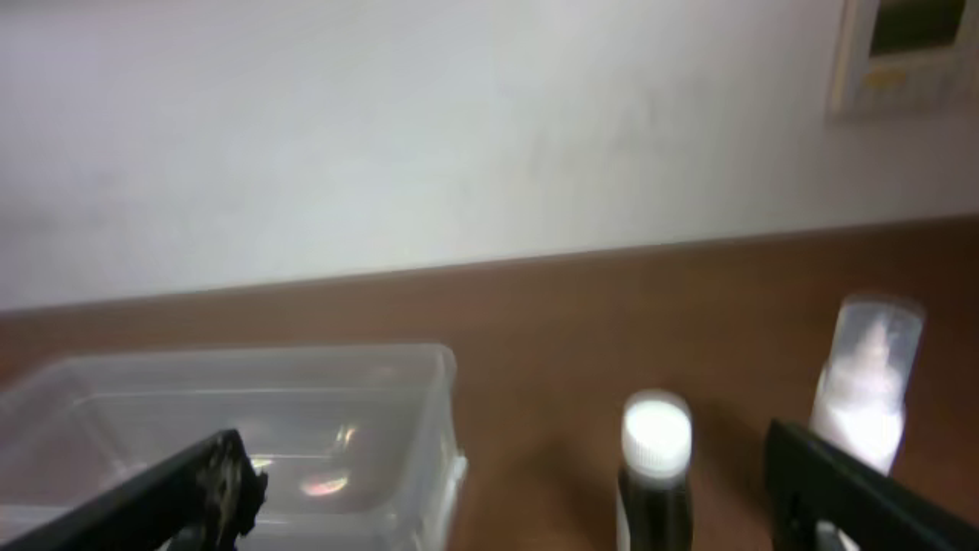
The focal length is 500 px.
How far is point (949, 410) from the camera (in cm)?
34.3
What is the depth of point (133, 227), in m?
0.673
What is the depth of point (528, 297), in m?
0.562
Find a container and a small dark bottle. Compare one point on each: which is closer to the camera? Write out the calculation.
Container: at (338, 410), depth ≈ 36.0 cm
Small dark bottle: at (658, 435), depth ≈ 21.7 cm
Depths: 21.7 < 36.0
Closer to the camera: small dark bottle
